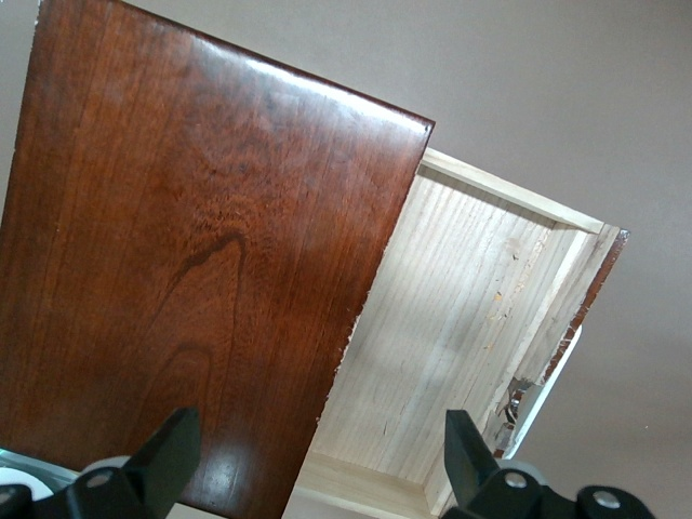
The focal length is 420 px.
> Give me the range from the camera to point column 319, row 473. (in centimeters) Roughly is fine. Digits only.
40
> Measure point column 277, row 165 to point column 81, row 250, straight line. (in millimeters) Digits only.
151
